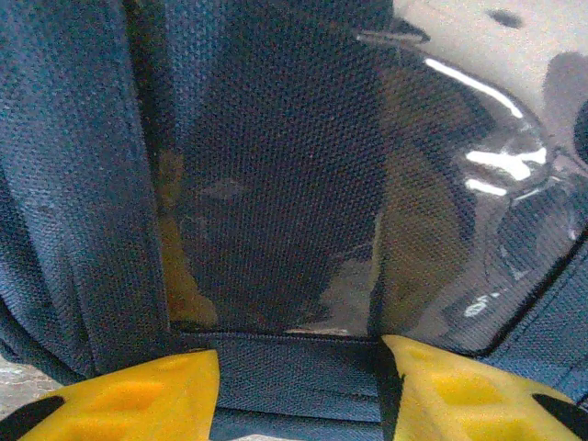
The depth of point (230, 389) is 10cm.
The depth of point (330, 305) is 8cm.
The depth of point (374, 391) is 10cm.
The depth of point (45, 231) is 7cm.
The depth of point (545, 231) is 7cm.
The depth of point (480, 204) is 7cm.
